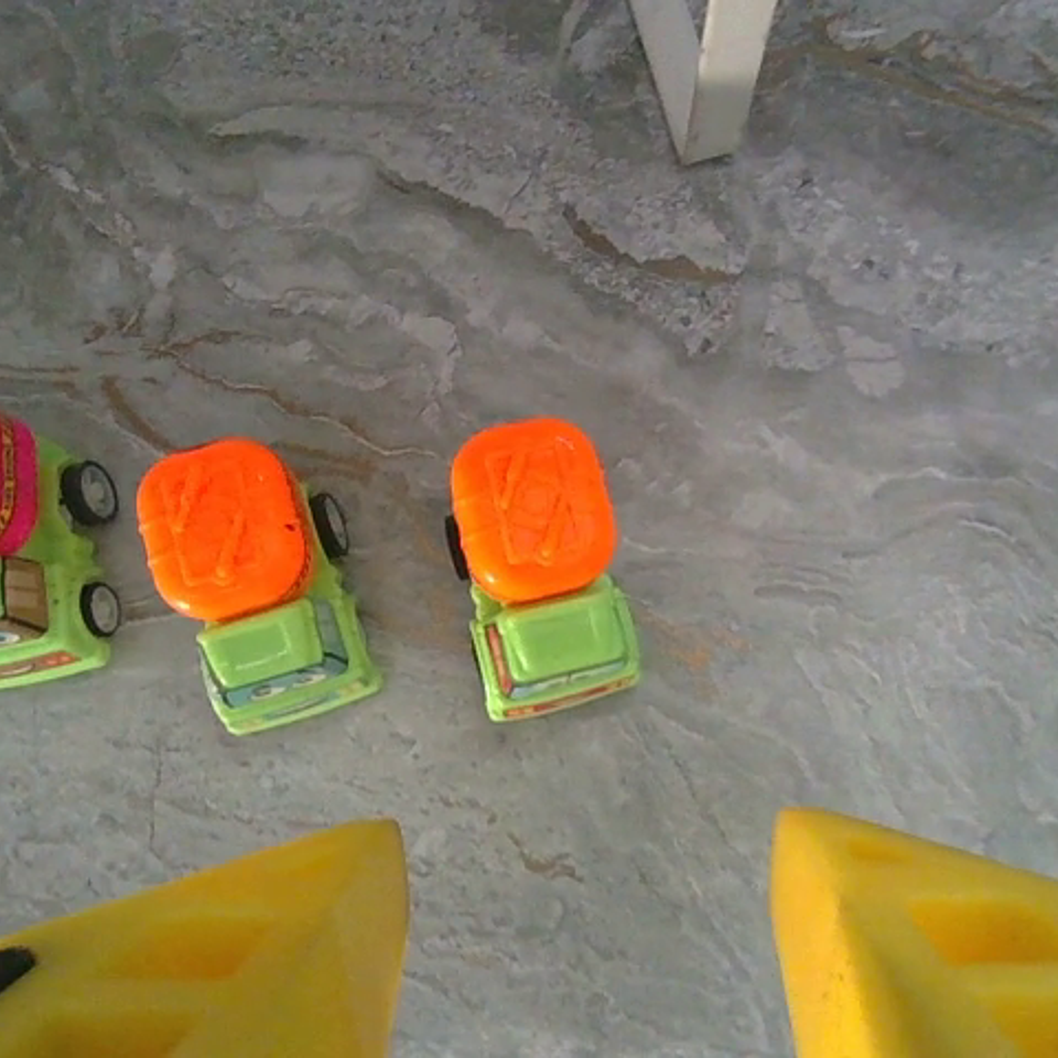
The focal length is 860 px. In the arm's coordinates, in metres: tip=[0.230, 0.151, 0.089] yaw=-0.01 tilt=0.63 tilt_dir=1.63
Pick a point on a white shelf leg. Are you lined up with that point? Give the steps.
White shelf leg: at (697, 78)
Spot straight below the gripper: (608, 782)
Offset right in the picture ≈ 0.020 m
Offset up in the picture ≈ 0.125 m
Picture right, in the arm's axes = (cos(yaw), sin(yaw)) = (cos(-0.01), sin(-0.01)) = (1.000, -0.010)
Picture up, in the arm's axes = (-sin(yaw), cos(yaw)) = (0.010, 1.000)
Move = offset right * picture right + offset up * picture up = 0.020 * (1.000, -0.010) + 0.125 * (0.010, 1.000) = (0.021, 0.125) m
Target = tip + move = (0.230, 0.151) + (0.021, 0.125) = (0.251, 0.276) m
Distance to move = sqrt(0.021^2 + 0.125^2) = 0.127 m
Lined up (within 0.02 m)? 0.127 >= 0.02, so no
